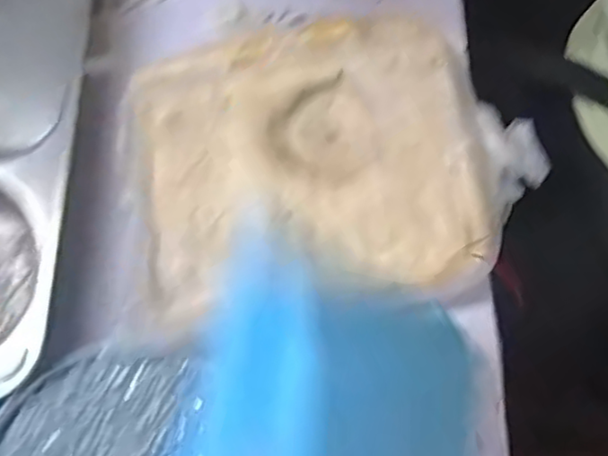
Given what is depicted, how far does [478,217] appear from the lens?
34.0 centimetres

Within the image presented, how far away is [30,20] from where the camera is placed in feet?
1.41

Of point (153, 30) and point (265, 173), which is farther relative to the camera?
point (153, 30)

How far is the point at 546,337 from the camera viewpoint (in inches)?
17.26

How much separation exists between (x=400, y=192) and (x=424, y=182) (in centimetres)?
1.3

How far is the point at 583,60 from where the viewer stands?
1.356ft

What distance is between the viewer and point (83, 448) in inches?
14.18

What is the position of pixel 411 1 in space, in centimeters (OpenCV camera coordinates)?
(6.6, -13.9, 39.7)

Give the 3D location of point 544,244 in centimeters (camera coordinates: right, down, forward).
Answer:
(16.3, 1.2, 43.8)

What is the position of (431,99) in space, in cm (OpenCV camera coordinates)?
(6.9, -7.0, 35.4)

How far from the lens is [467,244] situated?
0.34 meters

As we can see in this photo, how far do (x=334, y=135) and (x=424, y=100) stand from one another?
5.5cm

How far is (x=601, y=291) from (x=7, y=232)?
14.11 inches

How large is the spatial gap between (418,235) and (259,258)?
8.1cm

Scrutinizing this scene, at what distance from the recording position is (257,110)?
0.37m

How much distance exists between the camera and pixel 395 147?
355 mm

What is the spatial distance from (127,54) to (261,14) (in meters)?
0.08

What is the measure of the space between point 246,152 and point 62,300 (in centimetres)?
11.7

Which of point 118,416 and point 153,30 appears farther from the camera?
point 153,30

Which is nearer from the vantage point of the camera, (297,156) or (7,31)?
(297,156)

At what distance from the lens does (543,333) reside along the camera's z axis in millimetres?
439
